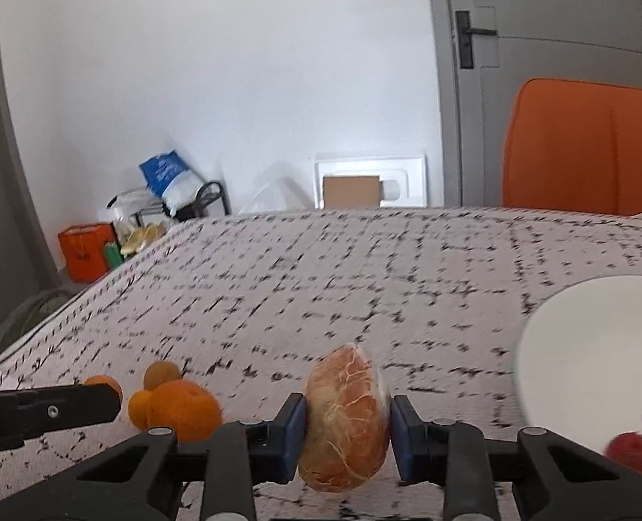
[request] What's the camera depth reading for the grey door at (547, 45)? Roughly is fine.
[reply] 1.3 m
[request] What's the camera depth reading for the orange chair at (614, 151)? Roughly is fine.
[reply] 0.6 m
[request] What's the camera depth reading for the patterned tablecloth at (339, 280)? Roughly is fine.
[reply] 0.3 m
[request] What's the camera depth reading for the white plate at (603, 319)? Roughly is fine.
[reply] 0.2 m
